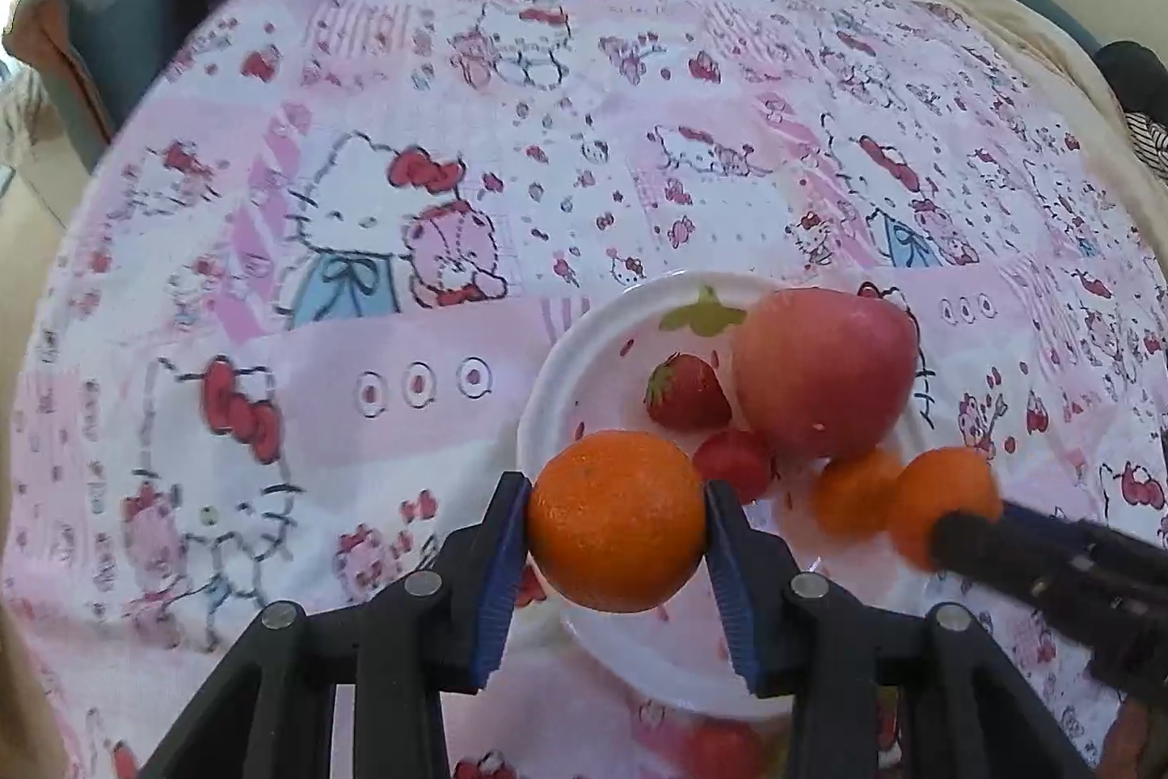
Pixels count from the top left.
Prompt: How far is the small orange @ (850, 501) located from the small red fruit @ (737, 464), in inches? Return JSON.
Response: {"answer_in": 2.1}

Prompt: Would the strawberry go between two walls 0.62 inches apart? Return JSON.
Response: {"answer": false}

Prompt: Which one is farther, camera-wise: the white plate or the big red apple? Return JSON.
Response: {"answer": "white plate"}

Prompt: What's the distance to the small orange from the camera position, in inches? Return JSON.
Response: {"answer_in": 7.4}

